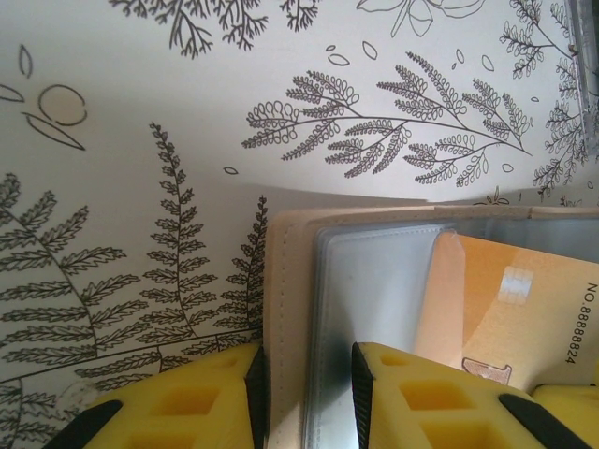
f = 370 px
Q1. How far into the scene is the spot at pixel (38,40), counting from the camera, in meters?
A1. 0.063 meters.

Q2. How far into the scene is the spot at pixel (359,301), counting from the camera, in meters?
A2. 0.095 meters.

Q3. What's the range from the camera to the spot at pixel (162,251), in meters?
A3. 0.079 meters.

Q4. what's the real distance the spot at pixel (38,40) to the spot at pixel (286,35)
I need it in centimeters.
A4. 4.9 centimeters.

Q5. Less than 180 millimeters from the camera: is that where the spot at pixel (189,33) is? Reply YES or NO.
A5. YES.

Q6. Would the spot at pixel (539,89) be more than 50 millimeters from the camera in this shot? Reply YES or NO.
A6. YES.

